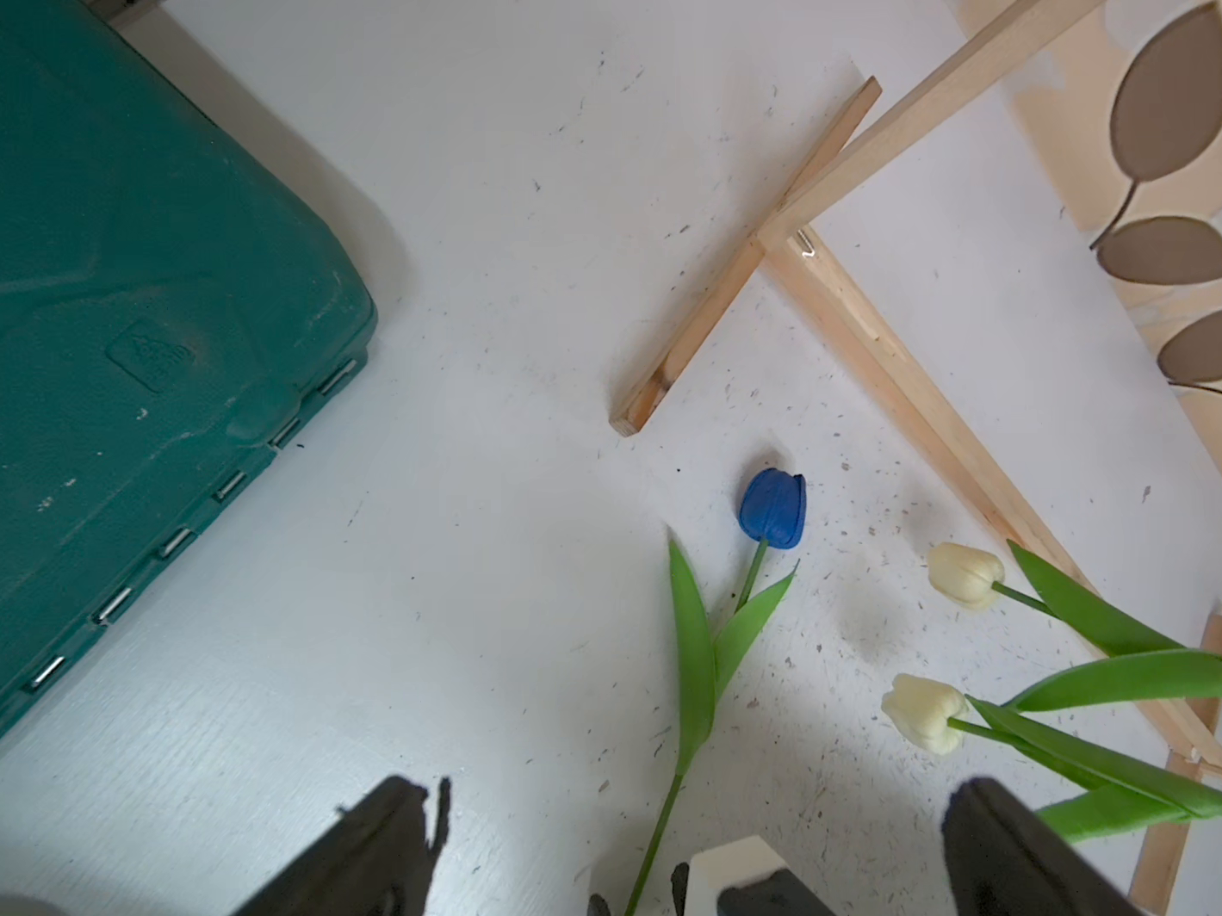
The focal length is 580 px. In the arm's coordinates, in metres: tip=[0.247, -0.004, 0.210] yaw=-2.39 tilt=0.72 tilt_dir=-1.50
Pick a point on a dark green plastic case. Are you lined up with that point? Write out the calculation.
Dark green plastic case: pixel (93, 324)
Going straight down, the gripper lands at: (487, 623)
Gap right in the image ≈ -0.125 m
Gap up in the image ≈ 0.102 m
Image right, in the arm's axes = (cos(yaw), sin(yaw)) = (cos(-2.39), sin(-2.39)) = (-0.731, -0.683)
Image up, in the arm's axes = (-sin(yaw), cos(yaw)) = (0.683, -0.731)
Move = gap right × image right + gap up × image up = -0.125 × (-0.731, -0.683) + 0.102 × (0.683, -0.731) = (0.161, 0.011) m
Goal = tip + move = (0.247, -0.004) + (0.161, 0.011) = (0.408, 0.007) m
Distance to move = √(0.161² + 0.011²) = 0.161 m
Lined up (within 0.02 m)? 0.161 ≥ 0.02, so no
